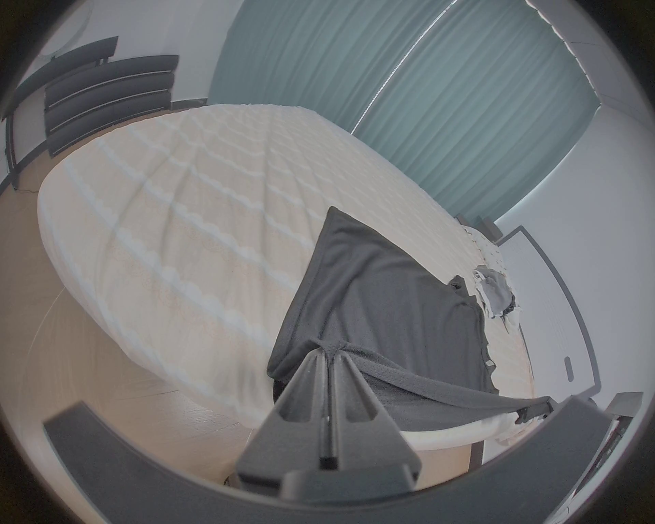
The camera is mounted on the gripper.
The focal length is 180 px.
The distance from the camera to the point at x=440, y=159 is 131.6 centimetres.
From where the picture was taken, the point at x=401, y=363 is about 23.0 centimetres away.
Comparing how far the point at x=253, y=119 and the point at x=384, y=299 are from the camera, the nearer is the point at x=384, y=299.
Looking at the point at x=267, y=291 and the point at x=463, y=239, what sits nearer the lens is the point at x=267, y=291.
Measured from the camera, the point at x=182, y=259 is 15.9 centimetres away.
